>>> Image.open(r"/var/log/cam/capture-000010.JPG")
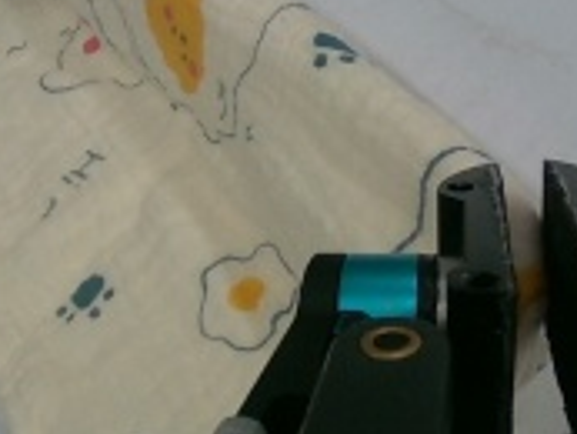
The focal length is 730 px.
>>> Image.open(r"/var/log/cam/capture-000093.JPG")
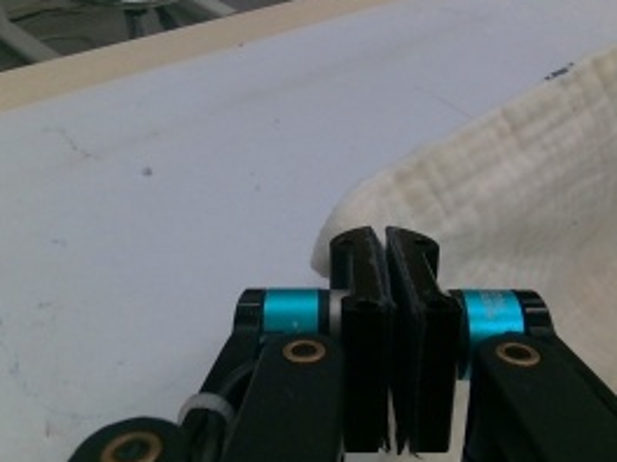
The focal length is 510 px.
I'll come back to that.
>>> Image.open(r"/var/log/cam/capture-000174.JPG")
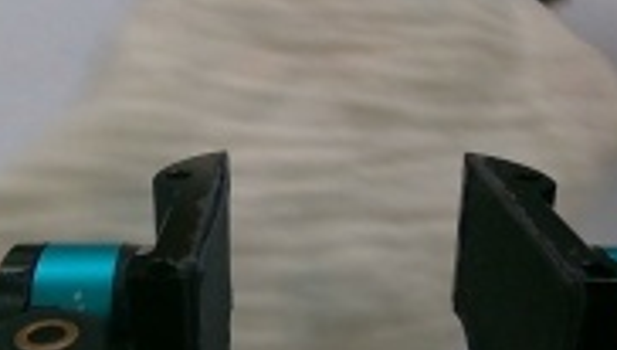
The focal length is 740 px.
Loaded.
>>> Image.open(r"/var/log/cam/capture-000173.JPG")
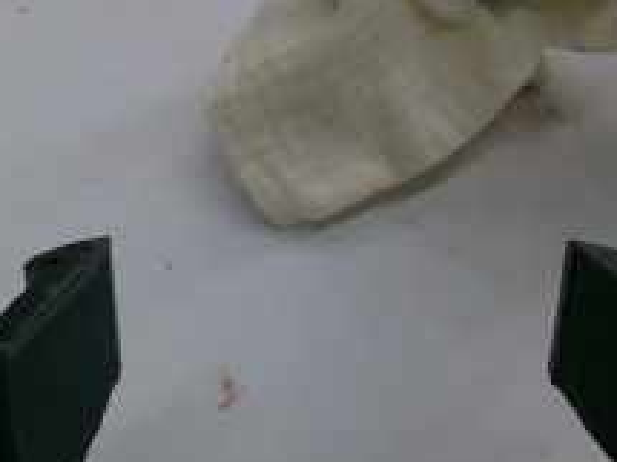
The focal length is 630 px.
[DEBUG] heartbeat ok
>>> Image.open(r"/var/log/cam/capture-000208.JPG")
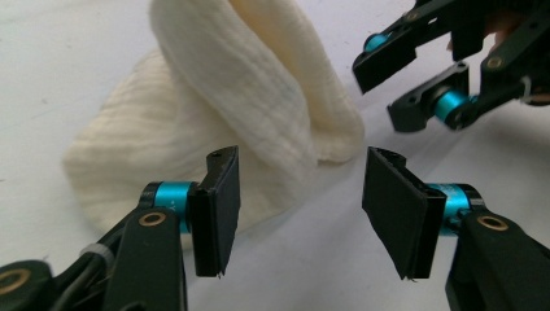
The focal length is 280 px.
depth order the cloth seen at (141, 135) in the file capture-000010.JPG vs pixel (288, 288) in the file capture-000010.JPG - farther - The cloth seen at (141, 135) in the file capture-000010.JPG.
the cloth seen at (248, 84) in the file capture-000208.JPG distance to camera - 124 millimetres.
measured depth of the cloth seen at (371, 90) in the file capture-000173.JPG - 227 millimetres.
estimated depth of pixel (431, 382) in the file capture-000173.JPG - 185 millimetres.
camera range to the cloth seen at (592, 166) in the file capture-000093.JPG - 193 millimetres.
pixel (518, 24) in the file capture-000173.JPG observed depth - 241 millimetres.
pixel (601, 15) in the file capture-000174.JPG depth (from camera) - 351 millimetres.
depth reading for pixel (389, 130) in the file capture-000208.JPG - 210 millimetres.
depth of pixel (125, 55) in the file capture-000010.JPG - 264 millimetres.
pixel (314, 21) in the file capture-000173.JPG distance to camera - 230 millimetres.
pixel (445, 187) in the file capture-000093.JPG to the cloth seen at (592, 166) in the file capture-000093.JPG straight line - 78 millimetres.
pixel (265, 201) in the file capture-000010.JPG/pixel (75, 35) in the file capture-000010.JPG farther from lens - Pixel (75, 35) in the file capture-000010.JPG.
